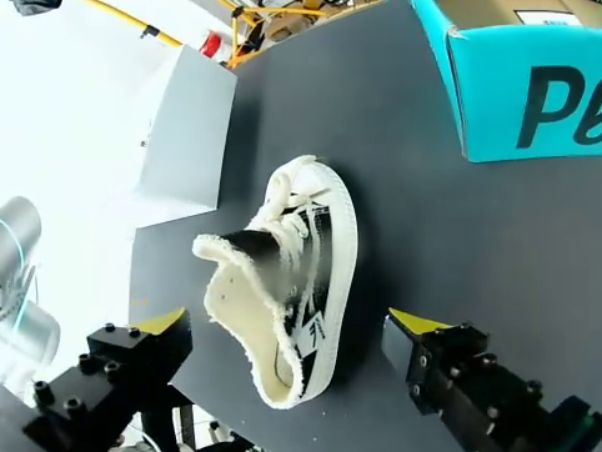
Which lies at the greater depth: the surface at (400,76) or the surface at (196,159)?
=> The surface at (196,159)
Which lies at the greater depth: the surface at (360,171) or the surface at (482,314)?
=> The surface at (360,171)
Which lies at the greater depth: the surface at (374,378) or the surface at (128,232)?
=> The surface at (128,232)
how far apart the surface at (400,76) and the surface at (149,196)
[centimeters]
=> 37.8 cm
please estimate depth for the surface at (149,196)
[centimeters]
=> 34.1 cm
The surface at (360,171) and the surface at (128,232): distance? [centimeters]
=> 153.9 cm
